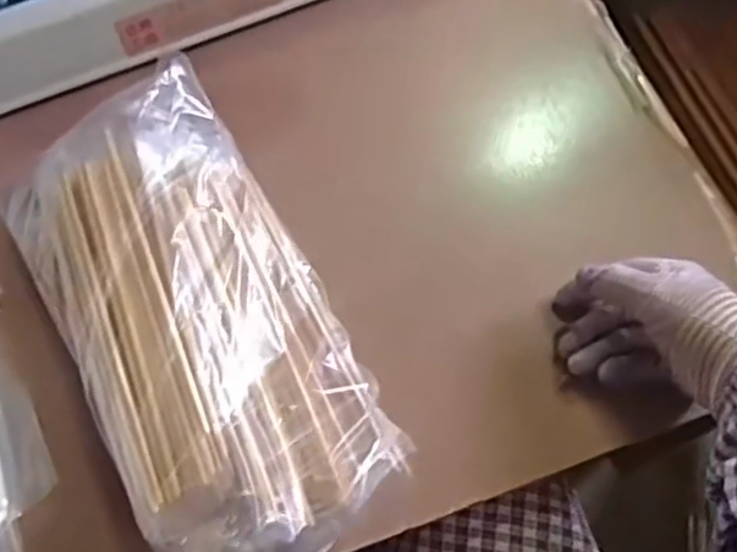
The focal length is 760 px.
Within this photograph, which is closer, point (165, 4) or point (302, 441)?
point (302, 441)

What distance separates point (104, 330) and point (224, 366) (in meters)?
0.081

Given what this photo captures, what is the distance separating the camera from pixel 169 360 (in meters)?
0.439

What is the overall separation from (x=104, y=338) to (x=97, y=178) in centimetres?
12.2

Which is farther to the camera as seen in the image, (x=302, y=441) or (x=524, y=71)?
(x=524, y=71)

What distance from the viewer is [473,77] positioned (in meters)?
0.709

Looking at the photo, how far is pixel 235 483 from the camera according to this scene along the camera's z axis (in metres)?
0.406

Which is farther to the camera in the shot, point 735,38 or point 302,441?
point 735,38

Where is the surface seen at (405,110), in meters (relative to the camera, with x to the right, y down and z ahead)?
(0.031, -0.146, 0.708)

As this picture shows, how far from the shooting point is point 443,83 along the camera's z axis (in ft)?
2.319

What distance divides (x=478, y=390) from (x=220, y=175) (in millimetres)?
232

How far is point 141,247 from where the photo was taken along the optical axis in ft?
1.584

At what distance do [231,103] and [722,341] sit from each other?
41.2 centimetres

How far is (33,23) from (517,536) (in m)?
0.497

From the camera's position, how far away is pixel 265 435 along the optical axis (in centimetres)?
42.4

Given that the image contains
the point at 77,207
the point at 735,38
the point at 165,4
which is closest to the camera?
the point at 77,207

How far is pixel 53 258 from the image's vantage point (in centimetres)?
50.2

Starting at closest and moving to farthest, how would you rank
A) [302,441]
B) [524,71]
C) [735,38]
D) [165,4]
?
1. [302,441]
2. [165,4]
3. [524,71]
4. [735,38]

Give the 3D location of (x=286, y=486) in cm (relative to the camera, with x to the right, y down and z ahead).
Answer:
(-4.8, 12.1, 42.1)

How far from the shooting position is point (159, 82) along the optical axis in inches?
21.51

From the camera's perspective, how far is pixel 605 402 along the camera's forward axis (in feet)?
1.566

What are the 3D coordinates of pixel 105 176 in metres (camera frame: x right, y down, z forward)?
(-0.180, -0.066, 0.514)

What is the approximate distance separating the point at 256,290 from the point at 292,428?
0.094 meters
